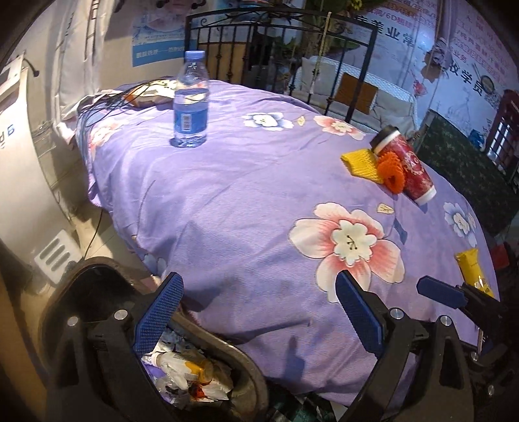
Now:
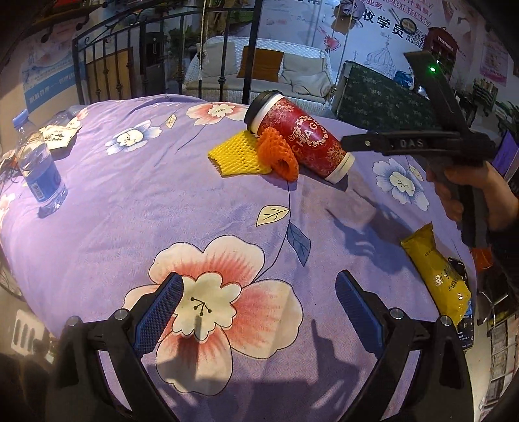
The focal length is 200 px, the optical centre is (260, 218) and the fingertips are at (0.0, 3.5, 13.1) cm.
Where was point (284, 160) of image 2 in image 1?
[395, 177]
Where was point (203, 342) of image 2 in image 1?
[351, 267]
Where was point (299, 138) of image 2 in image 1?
[406, 165]
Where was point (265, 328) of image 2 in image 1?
[389, 267]
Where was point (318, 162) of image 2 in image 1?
[414, 186]
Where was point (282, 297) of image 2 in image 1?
[396, 254]
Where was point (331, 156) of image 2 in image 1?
[423, 185]
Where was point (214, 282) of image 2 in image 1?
[363, 230]
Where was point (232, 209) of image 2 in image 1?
[362, 197]
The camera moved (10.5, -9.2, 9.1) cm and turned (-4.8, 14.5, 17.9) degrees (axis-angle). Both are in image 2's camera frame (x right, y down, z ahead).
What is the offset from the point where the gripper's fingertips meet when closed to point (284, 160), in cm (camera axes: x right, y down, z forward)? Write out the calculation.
In image 1: (395, 177)
Lens distortion: too large to triangulate
Estimated depth ~ 27.6 cm
Right of the camera ~ 3.4 cm
Down from the camera ~ -8.2 cm
From the fingertips = (right, down, depth) - fingertips = (3.4, -8.2, 27.6) - (0.0, 3.5, 13.1) = (3.4, -11.7, 14.5) cm
Is that point where the fingertips would close? no
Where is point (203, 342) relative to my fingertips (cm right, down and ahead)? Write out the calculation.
In image 1: (351, 267)
Lens distortion: too large to triangulate
Estimated depth ~ 13.8 cm
Right of the camera ~ -4.7 cm
Down from the camera ~ 10.3 cm
From the fingertips = (right, down, depth) - fingertips = (-4.7, 10.3, 13.8) - (0.0, 3.5, 13.1) = (-4.7, 6.8, 0.7) cm
Is that point where the fingertips would close? no
